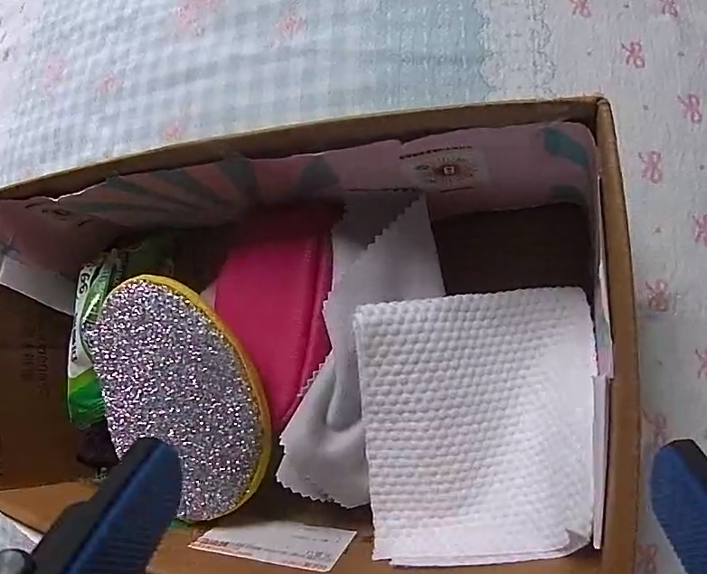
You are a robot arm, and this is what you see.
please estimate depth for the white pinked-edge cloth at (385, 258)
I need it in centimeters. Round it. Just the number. 21
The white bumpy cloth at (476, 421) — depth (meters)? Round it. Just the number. 0.20
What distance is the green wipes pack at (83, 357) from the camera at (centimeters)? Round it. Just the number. 27
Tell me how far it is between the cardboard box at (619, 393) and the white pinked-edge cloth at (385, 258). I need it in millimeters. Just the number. 103
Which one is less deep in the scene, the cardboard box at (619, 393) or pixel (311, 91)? cardboard box at (619, 393)
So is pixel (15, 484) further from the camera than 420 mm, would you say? Nope
